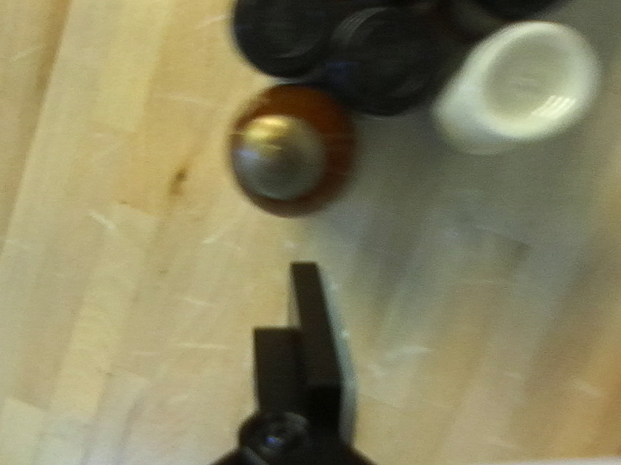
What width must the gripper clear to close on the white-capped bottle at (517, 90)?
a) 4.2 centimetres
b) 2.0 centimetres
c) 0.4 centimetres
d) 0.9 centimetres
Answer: a) 4.2 centimetres
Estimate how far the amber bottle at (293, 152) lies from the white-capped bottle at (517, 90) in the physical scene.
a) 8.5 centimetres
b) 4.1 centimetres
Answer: a) 8.5 centimetres
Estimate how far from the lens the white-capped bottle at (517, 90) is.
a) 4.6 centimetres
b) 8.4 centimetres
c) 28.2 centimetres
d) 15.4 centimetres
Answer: c) 28.2 centimetres
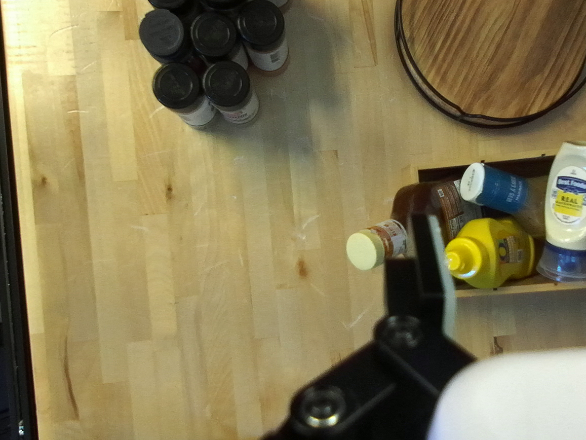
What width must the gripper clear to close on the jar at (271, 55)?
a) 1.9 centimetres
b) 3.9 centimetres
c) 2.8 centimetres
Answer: b) 3.9 centimetres
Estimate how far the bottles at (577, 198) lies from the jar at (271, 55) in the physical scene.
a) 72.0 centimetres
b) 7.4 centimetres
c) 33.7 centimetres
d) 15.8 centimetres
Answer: c) 33.7 centimetres
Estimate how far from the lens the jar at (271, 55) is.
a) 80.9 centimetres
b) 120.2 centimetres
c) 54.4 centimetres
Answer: c) 54.4 centimetres
